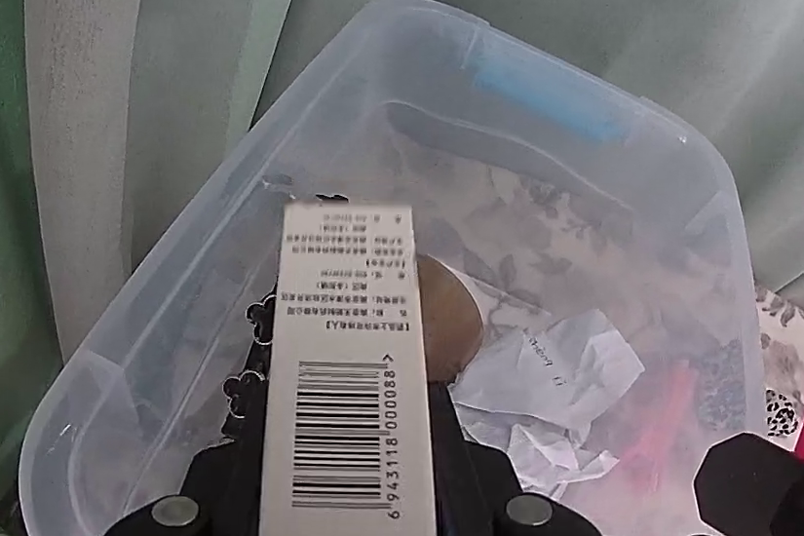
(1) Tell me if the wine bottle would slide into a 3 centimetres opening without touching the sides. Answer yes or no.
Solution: No wine bottle in view, so I can't say.
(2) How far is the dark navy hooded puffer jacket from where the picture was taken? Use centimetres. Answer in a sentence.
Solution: I can't tell, because I don't see any dark navy hooded puffer jacket.
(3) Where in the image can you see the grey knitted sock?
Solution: I'd need a view that shows the grey knitted sock, and this one doesn't.
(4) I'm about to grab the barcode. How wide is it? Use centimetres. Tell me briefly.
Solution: 1.3 centimetres
